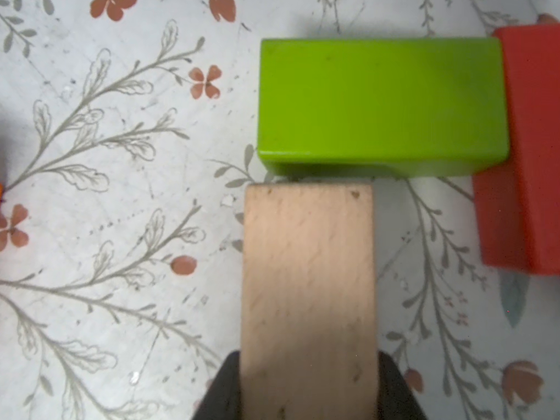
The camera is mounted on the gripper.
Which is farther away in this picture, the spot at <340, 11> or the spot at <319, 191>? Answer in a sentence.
That's the spot at <340, 11>.
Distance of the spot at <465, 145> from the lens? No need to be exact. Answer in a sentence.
It's roughly 8 cm from the lens.
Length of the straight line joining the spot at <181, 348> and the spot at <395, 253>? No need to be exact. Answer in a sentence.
It comes to 7 cm.
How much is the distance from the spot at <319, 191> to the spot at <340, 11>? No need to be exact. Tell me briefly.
Close to 7 cm.
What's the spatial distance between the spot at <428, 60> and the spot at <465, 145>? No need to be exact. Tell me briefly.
Best guess: 2 cm.
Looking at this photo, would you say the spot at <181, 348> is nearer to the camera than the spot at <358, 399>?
No.
